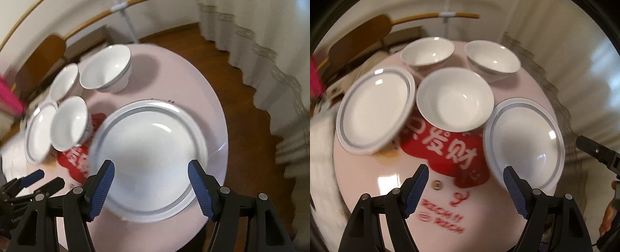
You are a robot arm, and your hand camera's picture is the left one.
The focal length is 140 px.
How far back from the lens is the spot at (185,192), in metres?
Around 0.196 m.
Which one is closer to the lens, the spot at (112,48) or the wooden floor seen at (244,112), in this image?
The spot at (112,48).
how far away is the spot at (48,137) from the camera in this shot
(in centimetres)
Around 30.1 cm.
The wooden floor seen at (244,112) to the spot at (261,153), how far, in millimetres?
Around 313 mm.
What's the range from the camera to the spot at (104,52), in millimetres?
Around 277 mm.
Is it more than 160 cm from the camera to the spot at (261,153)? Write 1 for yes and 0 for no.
0
